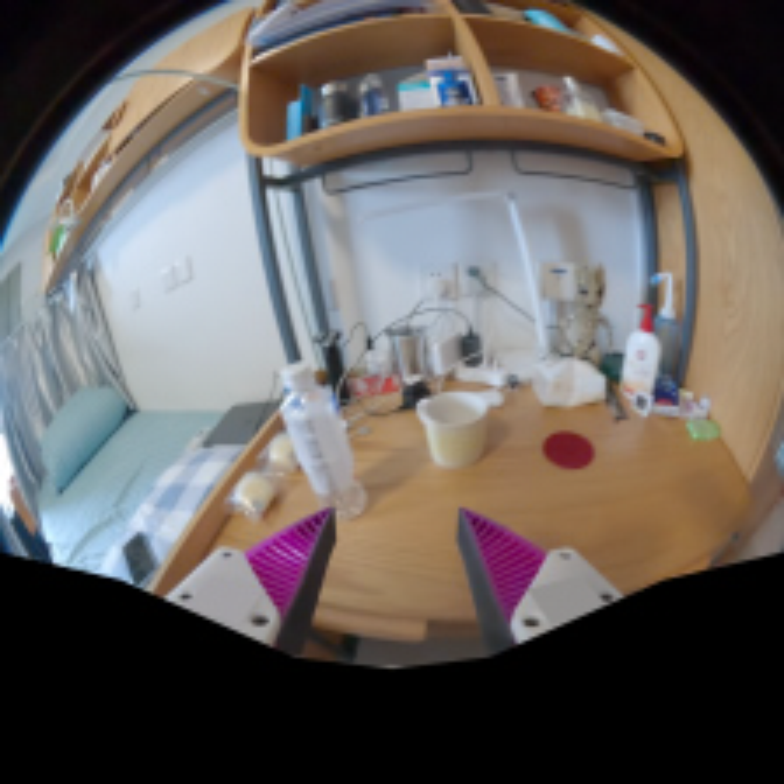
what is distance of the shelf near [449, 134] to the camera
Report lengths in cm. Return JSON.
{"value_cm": 37.2}
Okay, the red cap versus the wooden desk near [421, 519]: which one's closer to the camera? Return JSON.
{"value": "wooden desk"}
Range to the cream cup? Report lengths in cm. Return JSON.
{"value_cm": 43.2}
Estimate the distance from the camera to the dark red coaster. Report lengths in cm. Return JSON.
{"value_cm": 44.4}
